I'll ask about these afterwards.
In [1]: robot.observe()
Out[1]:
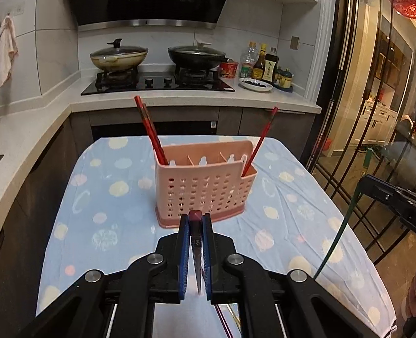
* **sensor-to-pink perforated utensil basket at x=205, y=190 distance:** 13.4 in.
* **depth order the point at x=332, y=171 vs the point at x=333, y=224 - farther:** The point at x=332, y=171.
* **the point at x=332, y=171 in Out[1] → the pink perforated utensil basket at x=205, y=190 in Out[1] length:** 45.8 in.
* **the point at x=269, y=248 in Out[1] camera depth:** 14.2 in.
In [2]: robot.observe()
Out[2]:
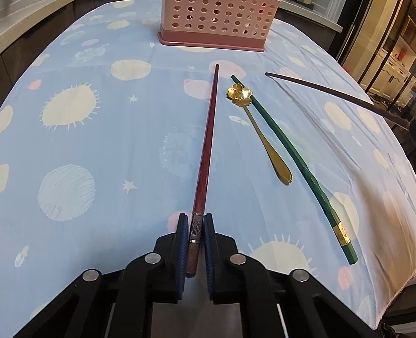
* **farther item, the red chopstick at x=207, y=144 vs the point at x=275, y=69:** The point at x=275, y=69.
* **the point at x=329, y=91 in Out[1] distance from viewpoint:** 40.1 in.
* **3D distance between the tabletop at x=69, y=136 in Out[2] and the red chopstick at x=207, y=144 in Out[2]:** 4.7 in.
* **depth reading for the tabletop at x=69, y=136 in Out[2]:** 5.7 in.
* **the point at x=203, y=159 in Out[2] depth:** 6.1 in.
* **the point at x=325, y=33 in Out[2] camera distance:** 31.1 in.
